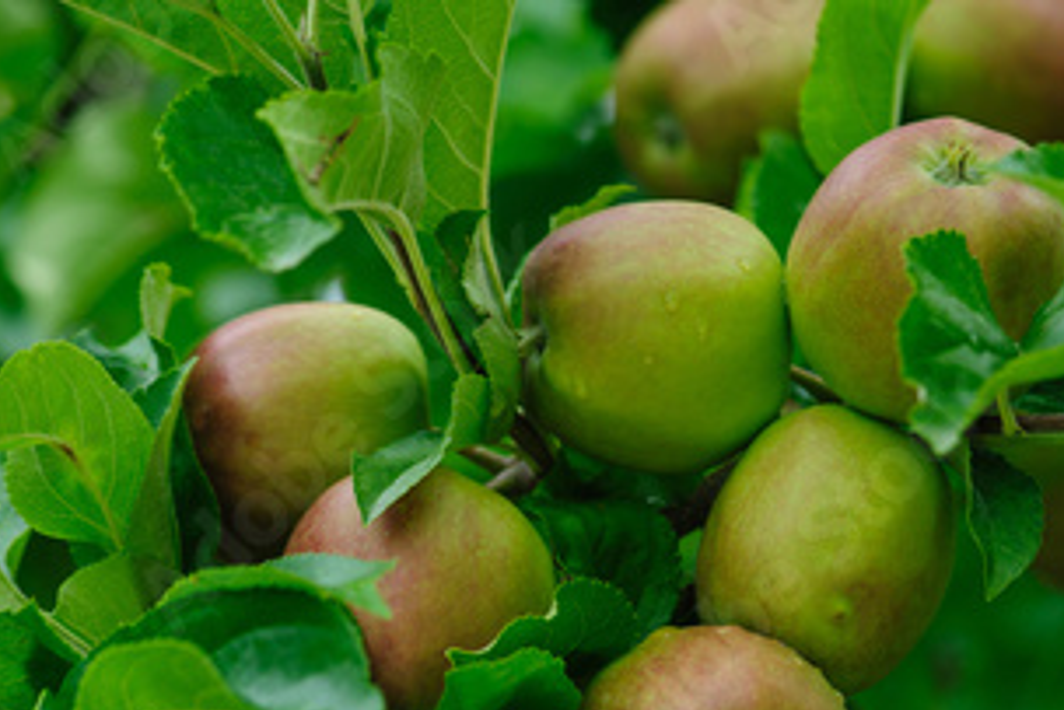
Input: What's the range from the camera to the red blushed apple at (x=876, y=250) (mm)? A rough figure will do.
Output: 614
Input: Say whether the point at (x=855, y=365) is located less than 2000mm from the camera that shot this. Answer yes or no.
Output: Yes.
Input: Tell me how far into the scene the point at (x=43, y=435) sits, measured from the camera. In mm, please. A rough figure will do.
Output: 612
